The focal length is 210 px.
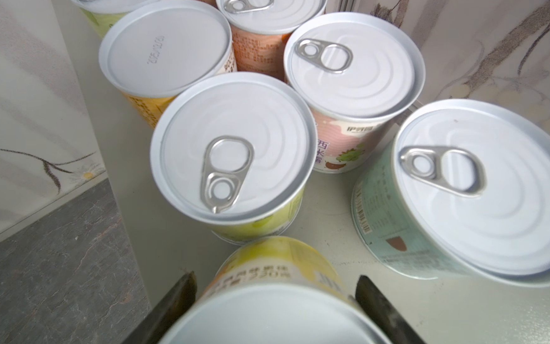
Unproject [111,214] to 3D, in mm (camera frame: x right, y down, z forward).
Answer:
(-386, 92, 498)

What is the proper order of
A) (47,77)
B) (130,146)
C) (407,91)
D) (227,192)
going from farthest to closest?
(47,77) → (130,146) → (407,91) → (227,192)

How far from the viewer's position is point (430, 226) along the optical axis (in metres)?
0.081

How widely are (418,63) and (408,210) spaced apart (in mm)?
78

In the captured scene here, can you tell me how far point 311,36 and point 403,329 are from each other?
0.437 feet

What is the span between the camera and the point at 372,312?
0.077 metres

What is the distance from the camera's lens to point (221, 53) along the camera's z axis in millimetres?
118

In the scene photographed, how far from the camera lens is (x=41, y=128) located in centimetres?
41.0

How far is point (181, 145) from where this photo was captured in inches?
3.71

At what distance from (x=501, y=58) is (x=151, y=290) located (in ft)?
2.418

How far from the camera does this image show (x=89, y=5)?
13.3cm

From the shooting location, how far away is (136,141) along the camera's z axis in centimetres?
16.6

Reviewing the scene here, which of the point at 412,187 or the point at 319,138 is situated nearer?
the point at 412,187

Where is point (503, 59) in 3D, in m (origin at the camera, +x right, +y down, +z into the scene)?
(0.511, -0.237, 0.462)

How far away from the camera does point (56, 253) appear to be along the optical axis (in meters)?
0.466

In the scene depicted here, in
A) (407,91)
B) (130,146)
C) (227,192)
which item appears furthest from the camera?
(130,146)

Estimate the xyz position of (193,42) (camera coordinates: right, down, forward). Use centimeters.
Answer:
(-4.8, -7.2, 12.1)

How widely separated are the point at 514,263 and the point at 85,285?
631mm

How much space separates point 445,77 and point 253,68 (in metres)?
0.673

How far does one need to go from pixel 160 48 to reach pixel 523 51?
0.685 metres

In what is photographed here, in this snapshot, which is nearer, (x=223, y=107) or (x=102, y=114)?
(x=223, y=107)

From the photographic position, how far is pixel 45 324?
0.419 metres

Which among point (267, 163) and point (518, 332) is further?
point (518, 332)
